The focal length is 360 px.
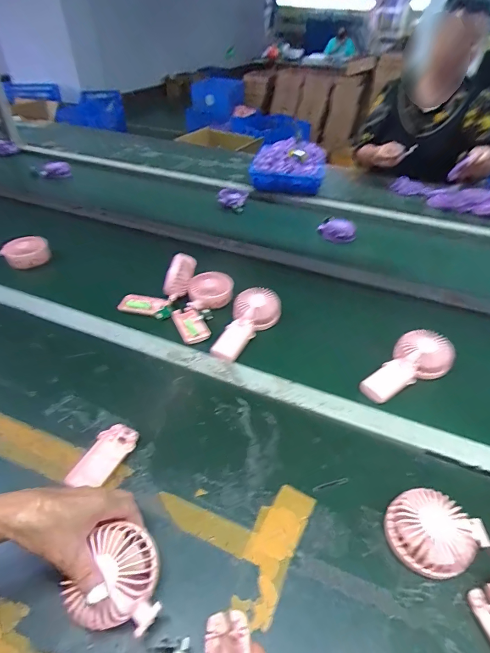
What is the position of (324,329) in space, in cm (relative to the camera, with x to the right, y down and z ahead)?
(16.0, 0.7, 72.3)

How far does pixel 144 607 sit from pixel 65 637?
8.9cm

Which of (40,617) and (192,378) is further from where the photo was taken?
(192,378)

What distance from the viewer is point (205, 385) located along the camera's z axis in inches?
23.37

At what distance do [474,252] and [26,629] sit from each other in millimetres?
1223

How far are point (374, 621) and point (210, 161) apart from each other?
166.2cm

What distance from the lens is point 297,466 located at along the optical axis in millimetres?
495

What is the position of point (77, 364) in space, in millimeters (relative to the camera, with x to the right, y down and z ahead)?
(-291, 66, 622)

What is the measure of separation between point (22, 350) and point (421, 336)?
0.723 m

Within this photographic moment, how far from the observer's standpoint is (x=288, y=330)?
713 mm

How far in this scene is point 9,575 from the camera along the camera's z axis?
1.271 feet

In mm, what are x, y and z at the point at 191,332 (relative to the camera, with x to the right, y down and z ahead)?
(-103, 12, 687)

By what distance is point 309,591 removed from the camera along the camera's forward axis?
15.20 inches

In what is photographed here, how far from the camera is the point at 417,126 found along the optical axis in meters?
1.428

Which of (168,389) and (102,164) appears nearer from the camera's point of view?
(168,389)

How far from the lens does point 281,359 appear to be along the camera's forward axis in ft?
2.168

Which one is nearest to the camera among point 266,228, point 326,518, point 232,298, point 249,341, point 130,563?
point 130,563

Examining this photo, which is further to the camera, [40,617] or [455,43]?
[455,43]

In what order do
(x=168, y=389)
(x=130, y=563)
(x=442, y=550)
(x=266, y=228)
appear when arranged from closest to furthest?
(x=130, y=563), (x=442, y=550), (x=168, y=389), (x=266, y=228)

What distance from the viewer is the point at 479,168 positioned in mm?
1178

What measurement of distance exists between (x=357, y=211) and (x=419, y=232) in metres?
0.196

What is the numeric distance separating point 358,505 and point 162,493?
0.252 meters

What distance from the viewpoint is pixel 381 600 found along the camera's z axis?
0.379 m
